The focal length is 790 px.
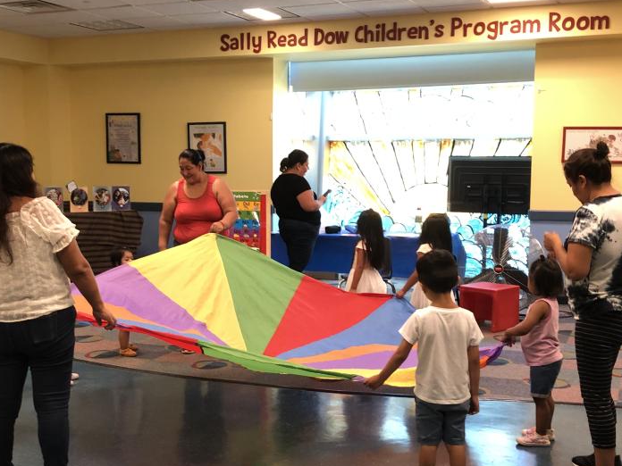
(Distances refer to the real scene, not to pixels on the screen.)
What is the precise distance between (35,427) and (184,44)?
6.01 m

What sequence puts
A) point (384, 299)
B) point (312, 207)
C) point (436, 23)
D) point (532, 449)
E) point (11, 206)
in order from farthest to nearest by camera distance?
point (436, 23), point (312, 207), point (384, 299), point (532, 449), point (11, 206)

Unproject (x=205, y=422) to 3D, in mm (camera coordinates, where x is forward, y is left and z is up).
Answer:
(4181, 570, -1021)

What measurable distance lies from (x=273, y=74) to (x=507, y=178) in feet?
9.52

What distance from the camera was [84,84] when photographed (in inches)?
396

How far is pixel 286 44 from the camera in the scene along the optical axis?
347 inches

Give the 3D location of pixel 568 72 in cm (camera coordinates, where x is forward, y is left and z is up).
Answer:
(802, -257, 159)

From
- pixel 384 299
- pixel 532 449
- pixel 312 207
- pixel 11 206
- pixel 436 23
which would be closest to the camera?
pixel 11 206

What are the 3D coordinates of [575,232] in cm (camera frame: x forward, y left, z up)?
(314, -104, 0)

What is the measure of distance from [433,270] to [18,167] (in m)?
1.62

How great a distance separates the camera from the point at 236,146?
31.1 ft

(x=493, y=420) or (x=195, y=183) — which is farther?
(x=195, y=183)

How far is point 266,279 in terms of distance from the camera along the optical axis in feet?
15.3

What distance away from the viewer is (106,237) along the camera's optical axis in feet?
29.1

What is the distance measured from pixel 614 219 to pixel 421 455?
46.7 inches

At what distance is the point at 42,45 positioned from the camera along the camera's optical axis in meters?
9.71

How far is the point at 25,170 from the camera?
2.91 meters

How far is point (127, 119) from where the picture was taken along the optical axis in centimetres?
988

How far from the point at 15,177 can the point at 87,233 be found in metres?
6.13

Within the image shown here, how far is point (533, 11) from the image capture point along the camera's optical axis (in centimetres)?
787

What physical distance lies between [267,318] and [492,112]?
19.3ft

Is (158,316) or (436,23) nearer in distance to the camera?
(158,316)

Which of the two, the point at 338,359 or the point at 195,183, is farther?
the point at 195,183
